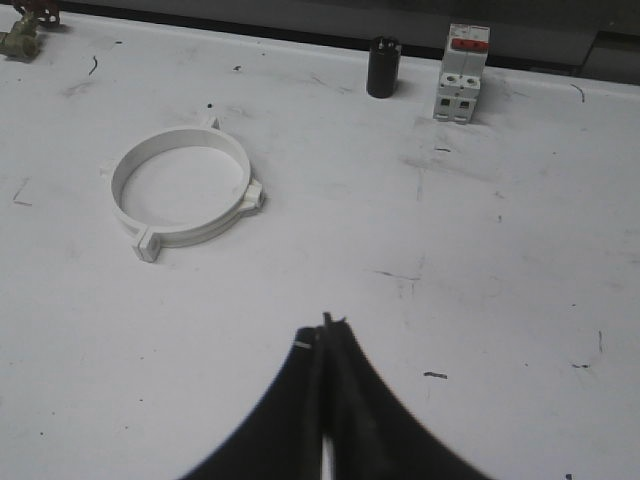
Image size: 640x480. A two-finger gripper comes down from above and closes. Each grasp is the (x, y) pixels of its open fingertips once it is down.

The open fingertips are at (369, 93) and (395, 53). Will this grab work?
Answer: Yes

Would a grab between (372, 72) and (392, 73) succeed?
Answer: No

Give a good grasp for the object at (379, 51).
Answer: [[357, 70], [408, 74]]

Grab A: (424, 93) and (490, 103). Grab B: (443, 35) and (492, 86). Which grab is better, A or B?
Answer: B

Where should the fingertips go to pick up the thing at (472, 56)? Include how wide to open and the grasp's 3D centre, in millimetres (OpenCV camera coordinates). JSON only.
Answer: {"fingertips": [[431, 61], [493, 70]], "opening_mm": 56, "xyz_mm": [134, -150, 458]}

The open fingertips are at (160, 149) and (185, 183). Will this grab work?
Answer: No

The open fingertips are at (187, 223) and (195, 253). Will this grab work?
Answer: Yes

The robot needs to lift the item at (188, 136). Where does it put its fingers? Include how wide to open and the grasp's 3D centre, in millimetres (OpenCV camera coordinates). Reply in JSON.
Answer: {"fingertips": [[100, 217], [137, 203]], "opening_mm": 30, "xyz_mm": [-166, -15, 415]}

